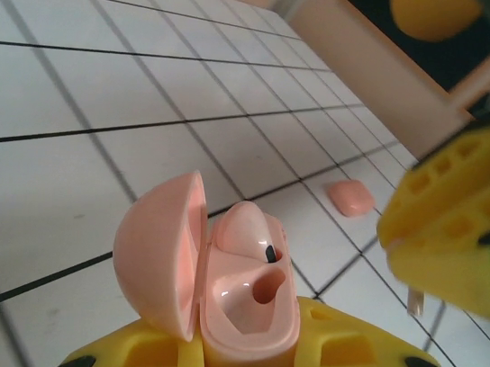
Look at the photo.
Let me know the depth of the lid at pixel (160, 237).
=> 7.0 cm.
How wide is the lid at pixel (160, 237), for grasping purposes?
=> 2.0 cm.
Distance from the lid at pixel (160, 237) to the salmon-pink charging case at pixel (231, 279)?
=> 1.9 cm.
Grasp planning: width of the salmon-pink charging case at pixel (231, 279)?
=> 4.5 cm.
